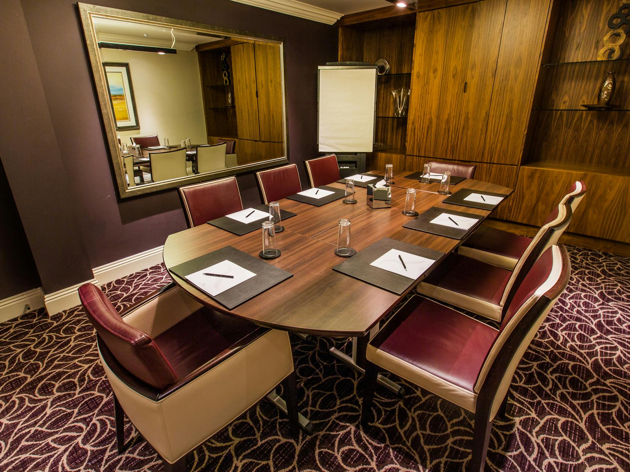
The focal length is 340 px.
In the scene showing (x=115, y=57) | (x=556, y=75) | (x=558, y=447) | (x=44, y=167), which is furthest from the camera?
(x=556, y=75)

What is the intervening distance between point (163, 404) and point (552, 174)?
353 cm

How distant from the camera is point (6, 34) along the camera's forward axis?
182cm

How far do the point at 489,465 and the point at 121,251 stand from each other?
2748mm

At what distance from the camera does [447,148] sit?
3.67m

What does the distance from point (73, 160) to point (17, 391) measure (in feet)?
4.83

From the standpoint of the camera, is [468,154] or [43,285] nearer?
[43,285]

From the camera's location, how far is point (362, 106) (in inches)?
159

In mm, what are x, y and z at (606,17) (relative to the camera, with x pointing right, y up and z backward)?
(2449, 1841, -2957)

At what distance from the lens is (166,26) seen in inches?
102

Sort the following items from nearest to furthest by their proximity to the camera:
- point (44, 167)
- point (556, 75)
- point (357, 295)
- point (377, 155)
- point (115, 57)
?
point (357, 295), point (44, 167), point (115, 57), point (556, 75), point (377, 155)

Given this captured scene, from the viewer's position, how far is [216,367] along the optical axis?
105cm

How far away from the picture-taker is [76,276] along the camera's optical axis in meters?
2.37

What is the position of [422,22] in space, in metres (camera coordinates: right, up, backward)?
(1.07, 2.13, -3.44)

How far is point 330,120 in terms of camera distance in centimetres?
411

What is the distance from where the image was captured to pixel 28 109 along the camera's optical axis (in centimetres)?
195

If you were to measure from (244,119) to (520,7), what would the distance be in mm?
2675

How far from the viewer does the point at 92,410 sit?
5.26 ft

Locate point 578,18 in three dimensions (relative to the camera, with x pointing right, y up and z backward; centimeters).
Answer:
(231, 191, -307)

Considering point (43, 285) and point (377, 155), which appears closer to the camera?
point (43, 285)

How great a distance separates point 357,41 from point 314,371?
413 cm

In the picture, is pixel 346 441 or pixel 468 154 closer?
pixel 346 441

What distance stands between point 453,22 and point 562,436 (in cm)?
341
